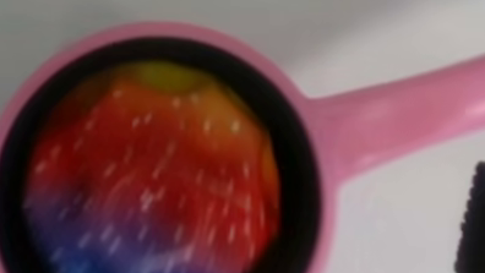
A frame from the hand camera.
[request] If you want to line up with the saucepan seen at column 421, row 119, is it a left or a right move?
[reply] Right
[request] How far would my fingertips travel in a straight line to get to the ball seen at column 152, row 192?
[reply] 45 mm
[request] Distance from the jaw tips to the saucepan seen at column 421, row 119 along the approach axis?
[reply] 51 mm
